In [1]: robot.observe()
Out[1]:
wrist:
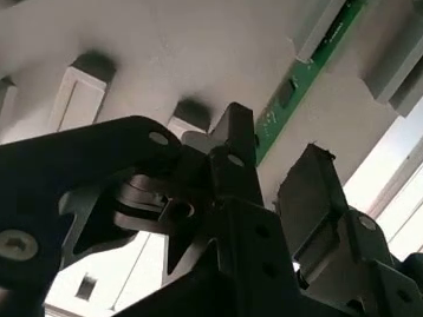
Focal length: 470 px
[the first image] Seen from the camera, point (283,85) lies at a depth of eight inches.
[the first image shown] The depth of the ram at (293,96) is seven inches.
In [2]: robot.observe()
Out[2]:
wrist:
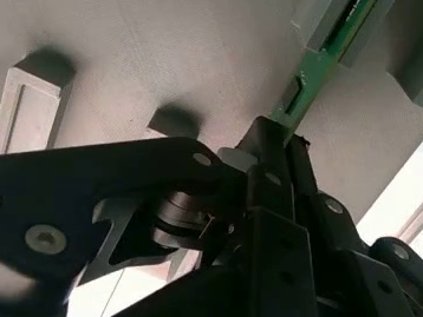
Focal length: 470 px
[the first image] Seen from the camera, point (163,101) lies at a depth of eight inches.
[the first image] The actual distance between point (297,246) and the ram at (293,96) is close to three inches.
